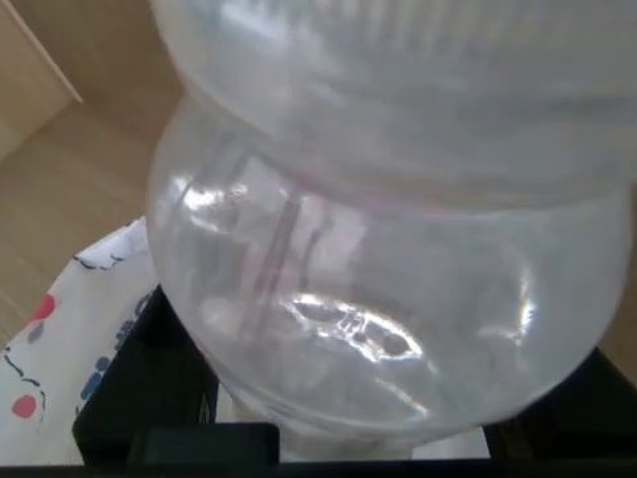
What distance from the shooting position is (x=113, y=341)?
0.275 metres

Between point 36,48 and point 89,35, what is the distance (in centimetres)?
5.6

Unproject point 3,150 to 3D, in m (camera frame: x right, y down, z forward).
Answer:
(-0.342, -0.096, 0.451)

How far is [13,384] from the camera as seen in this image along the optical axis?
0.204 m

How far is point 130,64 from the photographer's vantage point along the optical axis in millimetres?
511

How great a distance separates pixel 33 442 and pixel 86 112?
15.29 inches

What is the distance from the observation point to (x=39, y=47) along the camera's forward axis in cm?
43.2

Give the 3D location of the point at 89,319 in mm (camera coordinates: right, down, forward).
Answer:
(-138, 48, 254)

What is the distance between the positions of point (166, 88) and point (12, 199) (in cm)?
20.1

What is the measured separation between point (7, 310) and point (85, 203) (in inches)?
4.45

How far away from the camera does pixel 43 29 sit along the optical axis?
0.421 meters

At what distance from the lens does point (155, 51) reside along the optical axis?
532 mm

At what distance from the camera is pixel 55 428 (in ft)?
0.754

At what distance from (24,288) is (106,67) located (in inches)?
10.98

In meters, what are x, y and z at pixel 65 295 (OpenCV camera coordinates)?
(-0.147, 0.033, 0.244)

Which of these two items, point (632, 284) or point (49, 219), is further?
point (49, 219)

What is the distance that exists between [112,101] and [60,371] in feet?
1.176

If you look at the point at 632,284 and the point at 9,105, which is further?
the point at 9,105

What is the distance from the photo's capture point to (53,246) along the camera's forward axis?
14.54 inches

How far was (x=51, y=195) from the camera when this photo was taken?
0.409m
